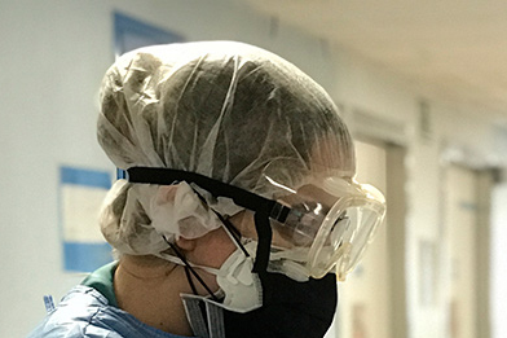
Question: teleop here, will the hair net fit between the pads at 0.3m open? Answer yes or no.
Answer: yes

Question: distance from the black face mask located at 269,321 to the hair net located at 211,135?
Answer: 0.19m

